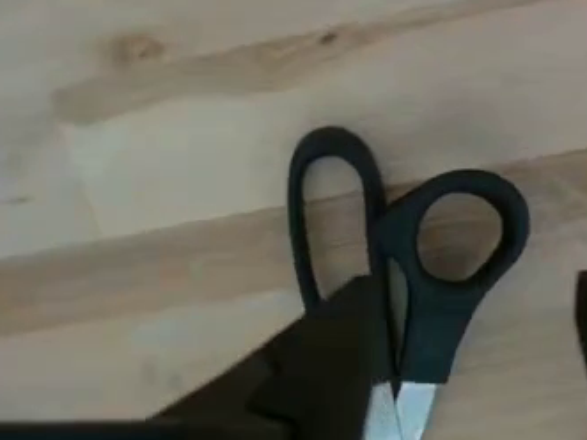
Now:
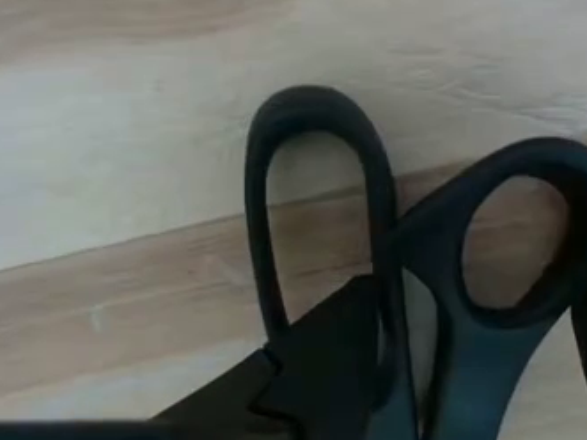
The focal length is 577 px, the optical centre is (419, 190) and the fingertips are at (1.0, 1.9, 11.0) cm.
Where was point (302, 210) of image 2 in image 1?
[329, 204]
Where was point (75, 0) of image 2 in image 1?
[196, 68]
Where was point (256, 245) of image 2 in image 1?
[294, 231]
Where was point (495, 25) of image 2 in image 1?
[457, 89]
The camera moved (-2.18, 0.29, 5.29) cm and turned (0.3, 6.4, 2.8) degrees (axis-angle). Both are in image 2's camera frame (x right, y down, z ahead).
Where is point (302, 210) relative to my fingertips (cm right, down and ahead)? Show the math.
Match in image 1: (329, 204)
Lens distortion: small
Without the rotation = (329, 204) rotated by (-0.3, -6.4, -2.8) degrees = (262, 213)
Parallax in x = 262 - 302 = -40 px
Pixels from centre = 262 - 419 = -157 px
Depth = (focal length · move right - pixels from centre · move ahead) / parallax = (577 · (-2.18) - (-157) · 5.29) / (-40) = (-1257.86 - (-830.53)) / (-40) = -427.33 / (-40) = 10.7 cm
Right of the camera = (x - centre x) · depth / focal length = (302 - 419) · 10.7 / 577 = -2.2 cm
Down from the camera = (y - centre y) · depth / focal length = (210 - 190) · 10.7 / 577 = 0.4 cm
From the fingertips = (right, down, depth) - fingertips = (-2.2, 0.4, 10.7) - (1.0, 1.9, 11.0) = (-3.2, -1.5, -0.3) cm
Between the fingers? maybe
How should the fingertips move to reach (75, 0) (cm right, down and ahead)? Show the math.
Match in image 1: (196, 68)
Lens distortion: small
Without the rotation = (196, 68) rotated by (-0.3, -6.4, -2.8) degrees = (112, 78)
Parallax in y = 78 - 0 = 78 px
Pixels from centre = 78 - 190 = -112 px
Depth = (focal length · move down - pixels from centre · move ahead) / parallax = (577 · 0.29 - (-112) · 5.29) / 78 = (167.33 - (-592.48)) / 78 = 759.81 / 78 = 9.7 cm
Right of the camera = (x - centre x) · depth / focal length = (75 - 419) · 9.7 / 577 = -5.8 cm
Down from the camera = (y - centre y) · depth / focal length = (0 - 190) · 9.7 / 577 = -3.2 cm
From the fingertips = (right, down, depth) - fingertips = (-5.8, -3.2, 9.7) - (1.0, 1.9, 11.0) = (-6.8, -5.1, -1.3) cm
Between the fingers? no
